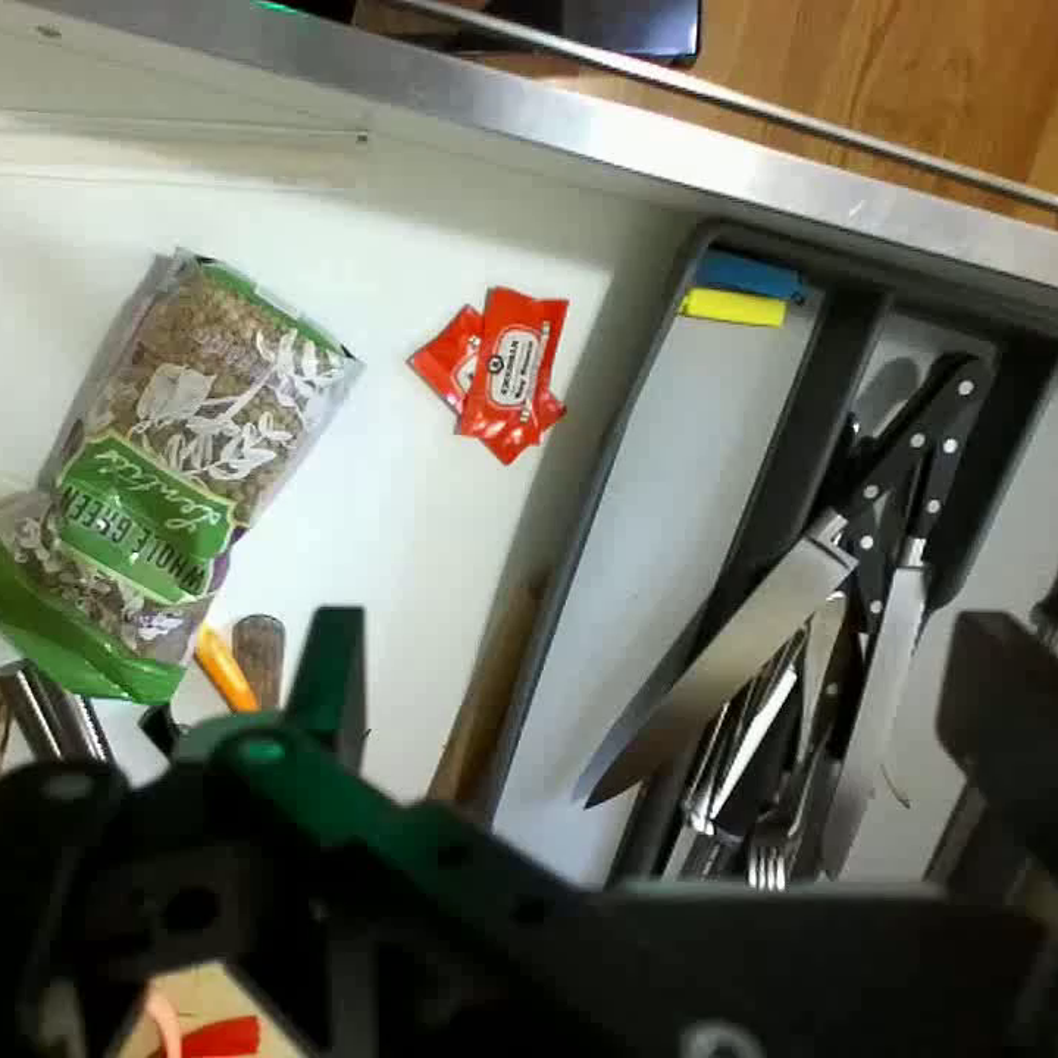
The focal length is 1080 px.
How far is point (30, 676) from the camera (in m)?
0.561
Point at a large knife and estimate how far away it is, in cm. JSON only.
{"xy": [663, 722], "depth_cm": 61.5}
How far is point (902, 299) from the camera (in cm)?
54.8
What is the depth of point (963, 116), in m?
1.218
